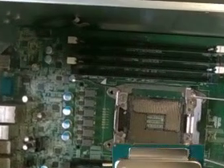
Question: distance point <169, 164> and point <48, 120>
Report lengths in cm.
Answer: around 22.2 cm

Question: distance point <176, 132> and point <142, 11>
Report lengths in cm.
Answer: around 16.5 cm

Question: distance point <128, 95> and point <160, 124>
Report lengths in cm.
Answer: around 4.5 cm

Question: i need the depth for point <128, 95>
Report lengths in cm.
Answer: around 33.3 cm

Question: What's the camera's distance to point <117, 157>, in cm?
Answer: around 15.4 cm

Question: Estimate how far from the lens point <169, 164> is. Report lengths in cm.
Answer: around 14.0 cm

